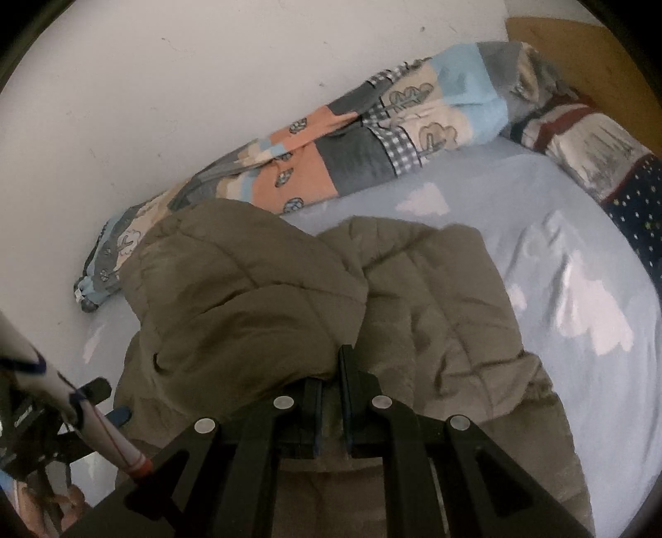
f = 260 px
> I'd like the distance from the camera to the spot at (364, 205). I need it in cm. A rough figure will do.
It's about 43 centimetres away.
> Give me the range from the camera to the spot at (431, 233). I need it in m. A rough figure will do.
Somewhere near 0.26 metres.
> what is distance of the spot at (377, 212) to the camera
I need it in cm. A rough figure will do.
Roughly 41 centimetres.
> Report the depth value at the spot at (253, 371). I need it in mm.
Depth: 95 millimetres.
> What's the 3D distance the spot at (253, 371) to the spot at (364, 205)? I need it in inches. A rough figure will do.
Around 16 inches, point to point.
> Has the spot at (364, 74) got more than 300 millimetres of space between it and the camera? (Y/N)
Y.
